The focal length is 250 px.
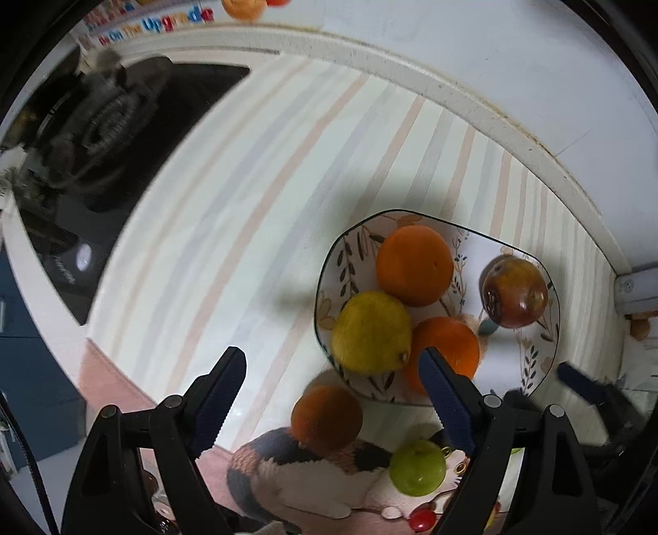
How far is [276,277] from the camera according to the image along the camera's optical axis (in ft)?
0.696

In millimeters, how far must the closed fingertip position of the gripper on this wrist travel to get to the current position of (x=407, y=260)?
78

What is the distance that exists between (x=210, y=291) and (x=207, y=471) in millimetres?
187

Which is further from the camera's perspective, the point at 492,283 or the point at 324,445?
the point at 492,283

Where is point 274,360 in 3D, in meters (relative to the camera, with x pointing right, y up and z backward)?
(-0.048, -0.068, -0.202)

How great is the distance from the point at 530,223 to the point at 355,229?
244 millimetres

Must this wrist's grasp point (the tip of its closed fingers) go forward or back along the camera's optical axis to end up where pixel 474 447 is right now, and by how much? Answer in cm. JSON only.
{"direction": "back", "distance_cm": 7.6}

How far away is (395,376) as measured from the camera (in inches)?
7.61

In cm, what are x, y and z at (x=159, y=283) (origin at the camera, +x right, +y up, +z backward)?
(-16.5, -0.3, -20.3)

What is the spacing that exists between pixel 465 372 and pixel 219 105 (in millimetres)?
377

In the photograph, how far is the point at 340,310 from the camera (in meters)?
0.197

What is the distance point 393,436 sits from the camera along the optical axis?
198 millimetres

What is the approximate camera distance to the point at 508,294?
0.172 meters

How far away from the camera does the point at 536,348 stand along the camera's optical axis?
0.675 ft

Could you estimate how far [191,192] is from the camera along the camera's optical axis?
218 millimetres

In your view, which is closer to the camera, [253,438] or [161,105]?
[253,438]

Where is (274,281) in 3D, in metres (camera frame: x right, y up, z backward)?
(-0.048, -0.002, -0.212)

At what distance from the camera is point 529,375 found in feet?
0.645

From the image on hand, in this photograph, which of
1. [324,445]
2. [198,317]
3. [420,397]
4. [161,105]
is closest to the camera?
[324,445]

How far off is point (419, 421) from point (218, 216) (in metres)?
0.272

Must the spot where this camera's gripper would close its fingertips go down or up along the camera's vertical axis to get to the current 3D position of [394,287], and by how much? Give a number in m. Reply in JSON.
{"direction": "up", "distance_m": 0.030}

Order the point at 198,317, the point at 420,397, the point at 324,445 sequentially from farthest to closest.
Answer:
the point at 198,317, the point at 420,397, the point at 324,445

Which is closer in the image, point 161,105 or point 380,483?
point 380,483

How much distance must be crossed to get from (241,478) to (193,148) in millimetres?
353

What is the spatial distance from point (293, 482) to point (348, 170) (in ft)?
1.021

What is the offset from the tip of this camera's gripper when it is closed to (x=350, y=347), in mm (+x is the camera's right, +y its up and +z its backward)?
(12, -7, -22)

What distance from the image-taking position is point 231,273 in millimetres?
210
